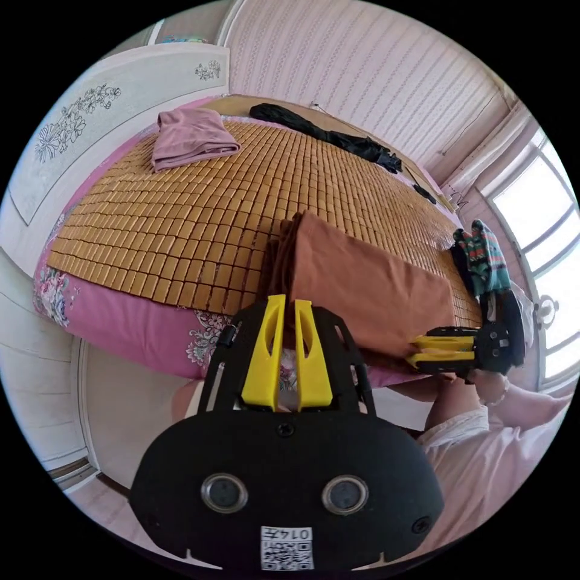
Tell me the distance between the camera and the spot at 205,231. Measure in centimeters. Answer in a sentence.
Its depth is about 27.4 cm.

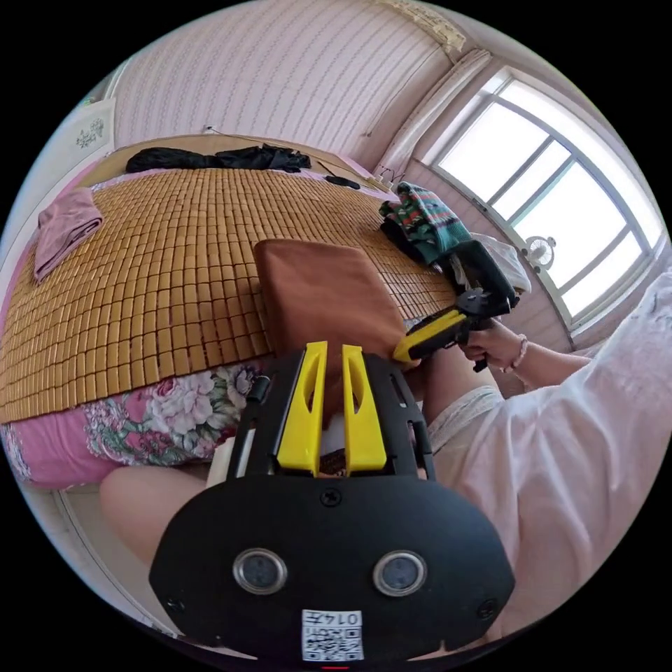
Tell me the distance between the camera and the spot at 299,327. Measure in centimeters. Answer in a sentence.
Its depth is about 26.7 cm.

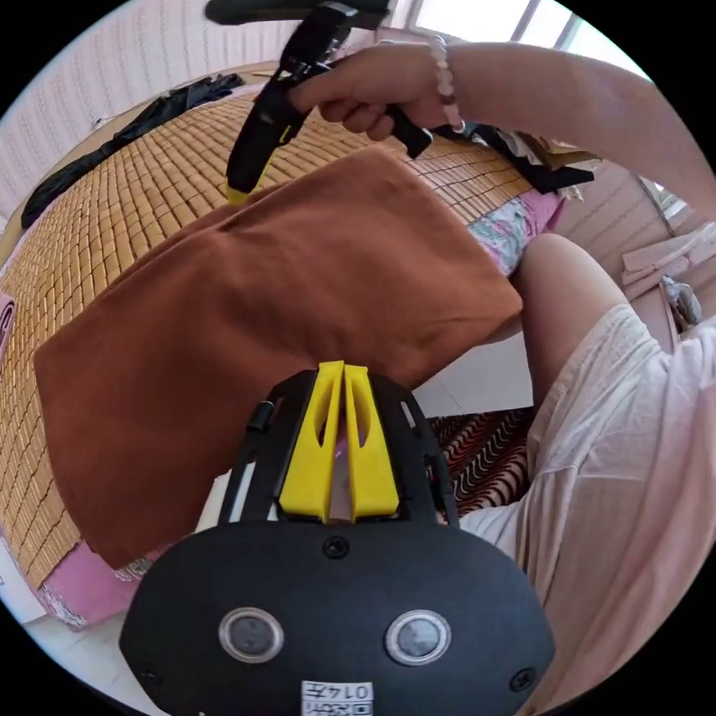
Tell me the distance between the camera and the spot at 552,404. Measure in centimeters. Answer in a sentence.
Its depth is about 21.8 cm.

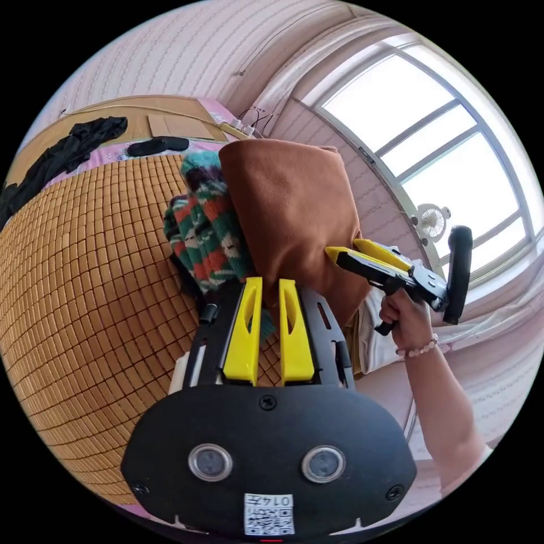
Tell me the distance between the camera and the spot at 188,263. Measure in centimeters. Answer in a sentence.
Its depth is about 21.8 cm.

